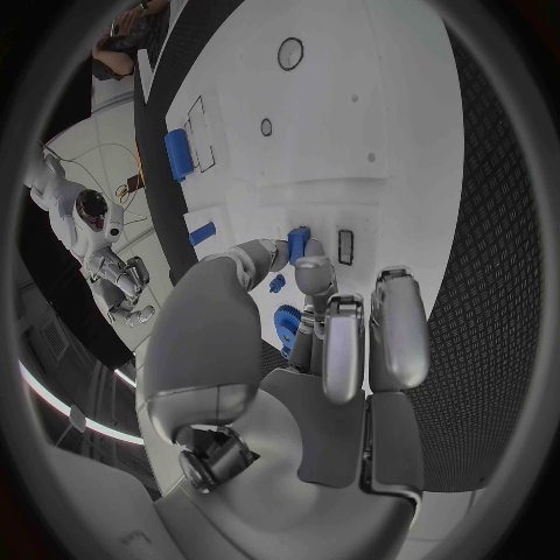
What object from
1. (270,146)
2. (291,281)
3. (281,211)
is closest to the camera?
(270,146)

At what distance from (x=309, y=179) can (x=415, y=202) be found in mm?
74

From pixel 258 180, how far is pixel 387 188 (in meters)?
0.107

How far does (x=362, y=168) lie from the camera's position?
8.0cm

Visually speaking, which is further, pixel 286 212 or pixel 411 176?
pixel 286 212

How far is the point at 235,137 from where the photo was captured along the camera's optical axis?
0.427 feet

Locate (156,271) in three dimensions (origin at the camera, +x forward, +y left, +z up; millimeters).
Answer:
(1360, 1335, 91)

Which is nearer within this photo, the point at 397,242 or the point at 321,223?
the point at 397,242

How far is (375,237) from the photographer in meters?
0.094

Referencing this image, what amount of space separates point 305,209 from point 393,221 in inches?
2.62

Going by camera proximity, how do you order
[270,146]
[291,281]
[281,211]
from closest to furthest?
[270,146] → [281,211] → [291,281]

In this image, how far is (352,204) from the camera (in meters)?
0.097

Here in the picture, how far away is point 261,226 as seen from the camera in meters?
0.161

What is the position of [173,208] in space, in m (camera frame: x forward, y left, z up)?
(0.350, 0.297, 0.161)

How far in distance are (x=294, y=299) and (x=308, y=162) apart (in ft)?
0.407

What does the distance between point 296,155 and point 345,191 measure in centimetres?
4.2

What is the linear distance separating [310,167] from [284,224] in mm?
49

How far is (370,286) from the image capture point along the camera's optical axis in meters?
0.113

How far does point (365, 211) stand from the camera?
0.091m

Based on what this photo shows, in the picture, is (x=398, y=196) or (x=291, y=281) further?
(x=291, y=281)

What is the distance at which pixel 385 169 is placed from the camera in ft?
0.235

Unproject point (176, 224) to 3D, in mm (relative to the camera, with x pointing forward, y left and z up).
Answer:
(375, 298, 130)

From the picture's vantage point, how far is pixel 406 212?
0.258ft
